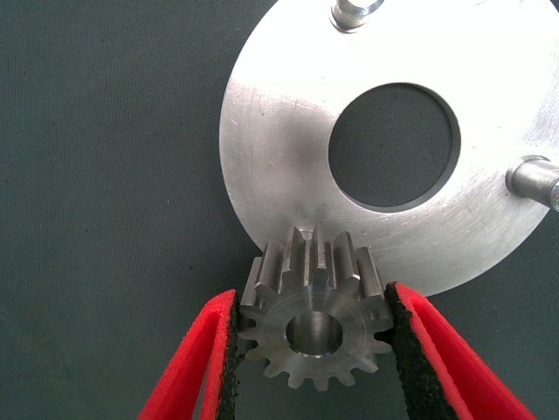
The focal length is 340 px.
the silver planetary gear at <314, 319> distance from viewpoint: 9.6 centimetres
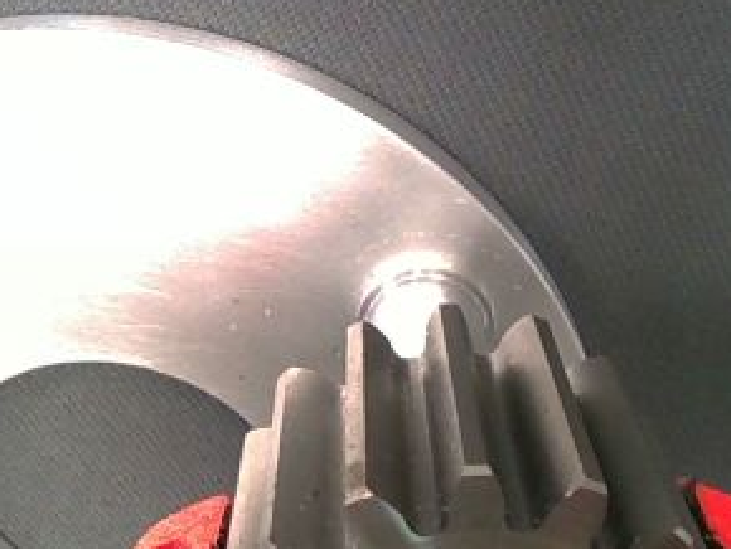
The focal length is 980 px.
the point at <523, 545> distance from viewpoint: 7.3 centimetres
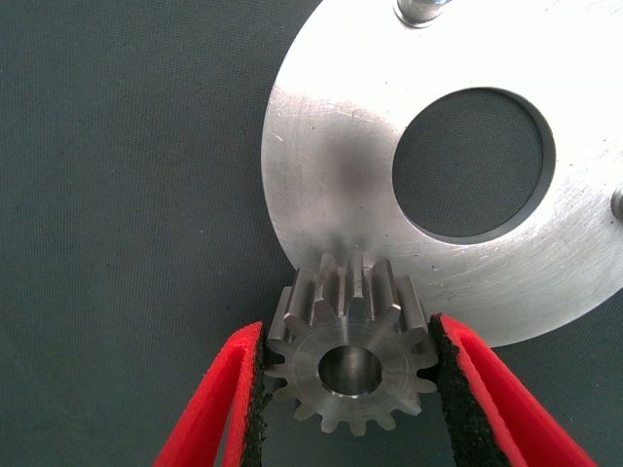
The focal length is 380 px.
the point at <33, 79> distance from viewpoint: 12.8 centimetres
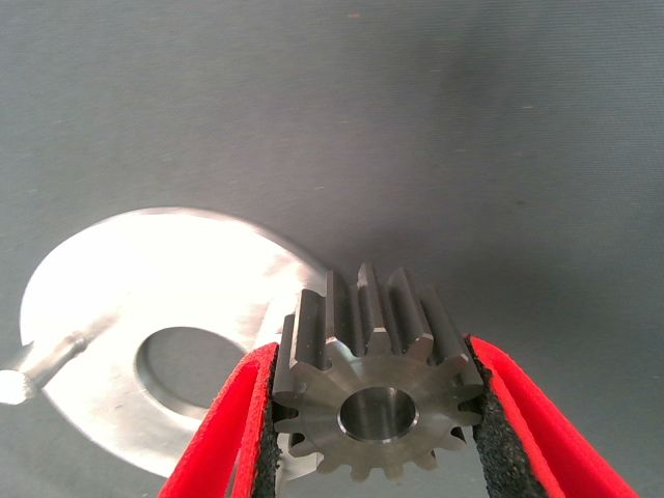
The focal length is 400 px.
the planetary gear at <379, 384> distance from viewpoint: 7.6 centimetres
